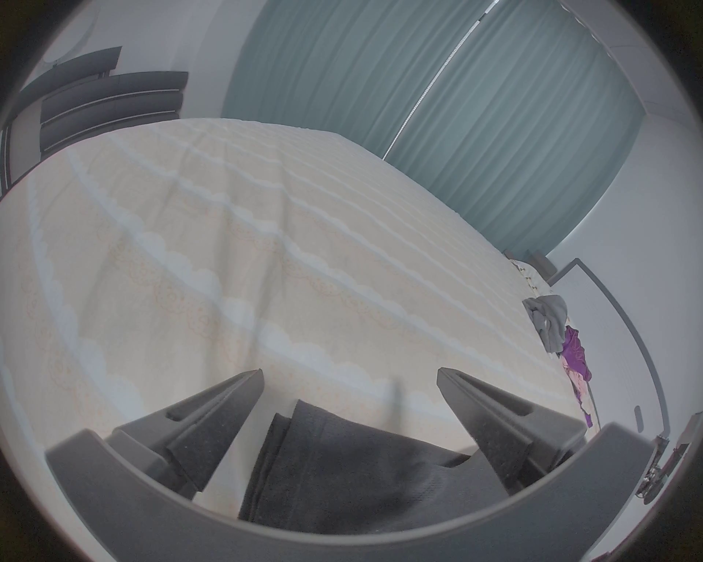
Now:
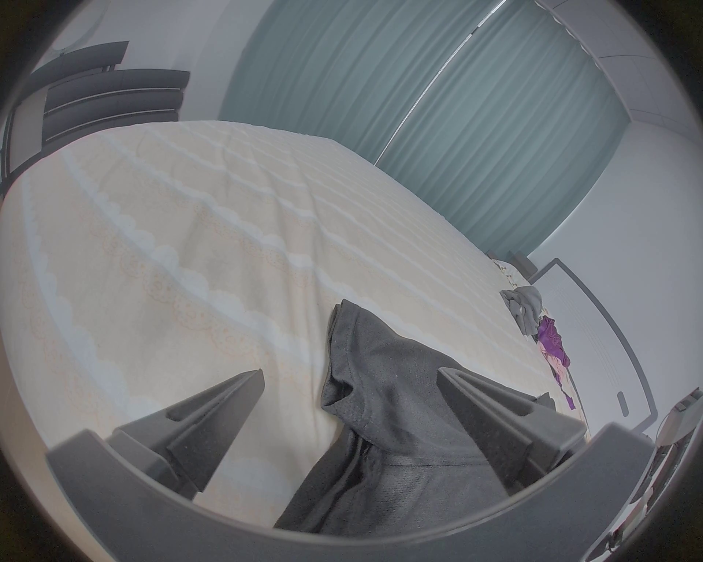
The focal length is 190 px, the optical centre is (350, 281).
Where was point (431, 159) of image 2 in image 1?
[443, 152]
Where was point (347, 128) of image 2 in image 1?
[353, 122]
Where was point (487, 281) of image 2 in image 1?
[509, 289]
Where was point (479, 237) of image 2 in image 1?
[496, 236]
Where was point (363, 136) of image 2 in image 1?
[370, 130]
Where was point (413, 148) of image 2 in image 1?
[424, 141]
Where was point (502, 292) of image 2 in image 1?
[525, 301]
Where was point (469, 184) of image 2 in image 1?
[484, 179]
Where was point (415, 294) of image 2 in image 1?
[427, 332]
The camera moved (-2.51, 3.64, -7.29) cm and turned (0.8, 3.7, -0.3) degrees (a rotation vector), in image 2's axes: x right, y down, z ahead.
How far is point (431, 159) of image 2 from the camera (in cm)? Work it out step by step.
In image 1: (443, 152)
Lens distortion: too large to triangulate
Depth by eye: about 122.2 cm
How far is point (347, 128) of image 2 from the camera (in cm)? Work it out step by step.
In image 1: (353, 122)
Lens distortion: too large to triangulate
Depth by eye: about 120.7 cm
